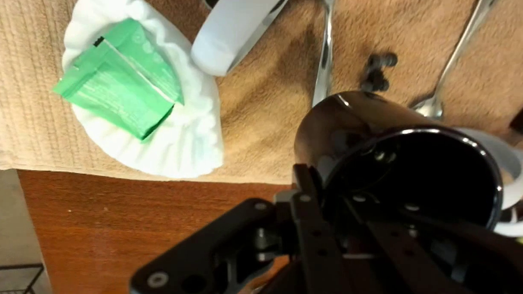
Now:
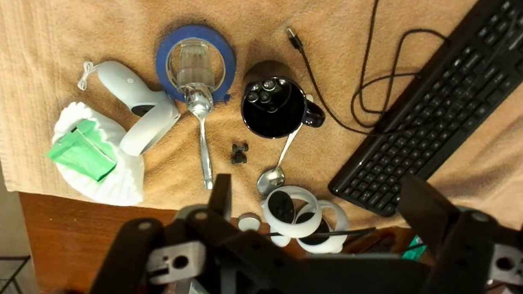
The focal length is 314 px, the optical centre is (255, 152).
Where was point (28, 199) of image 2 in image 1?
[32, 180]
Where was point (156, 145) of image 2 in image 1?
[241, 65]
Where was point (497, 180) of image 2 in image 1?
out of view
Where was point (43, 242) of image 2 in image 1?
[61, 246]
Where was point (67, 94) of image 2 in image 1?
out of view
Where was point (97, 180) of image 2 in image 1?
[141, 137]
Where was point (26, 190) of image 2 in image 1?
[28, 166]
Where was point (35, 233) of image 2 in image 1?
[48, 233]
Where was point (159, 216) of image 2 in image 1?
[233, 195]
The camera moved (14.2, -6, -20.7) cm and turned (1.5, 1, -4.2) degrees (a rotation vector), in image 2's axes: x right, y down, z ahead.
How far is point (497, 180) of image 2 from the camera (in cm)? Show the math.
Match in image 1: out of view, so can't triangulate
Depth by eye ≈ 54.4 cm
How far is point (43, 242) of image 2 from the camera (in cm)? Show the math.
Match in image 1: (61, 246)
Lens distortion: small
Corrected for the turn = (61, 246) rotated by (-1.5, -1, 4.2) degrees = (45, 241)
Parallax in x = 45 − 43 = 2 px, too small to triangulate
Depth by eye ≈ 60.9 cm
